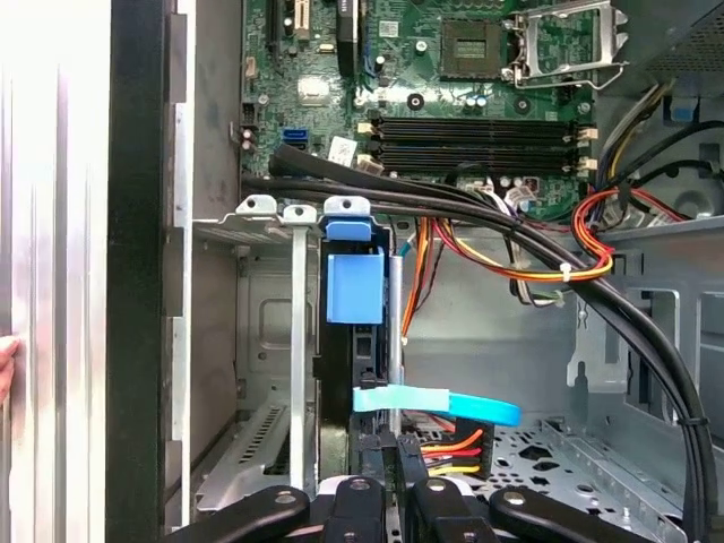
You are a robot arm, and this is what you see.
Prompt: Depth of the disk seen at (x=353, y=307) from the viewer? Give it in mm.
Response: 169

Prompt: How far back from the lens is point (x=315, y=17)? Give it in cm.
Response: 30.8

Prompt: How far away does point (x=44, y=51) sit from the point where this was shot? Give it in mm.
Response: 323

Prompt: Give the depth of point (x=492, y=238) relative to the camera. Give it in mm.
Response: 326

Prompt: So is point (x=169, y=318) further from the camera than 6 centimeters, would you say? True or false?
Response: true

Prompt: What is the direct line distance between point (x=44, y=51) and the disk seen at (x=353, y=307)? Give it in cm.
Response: 32.7

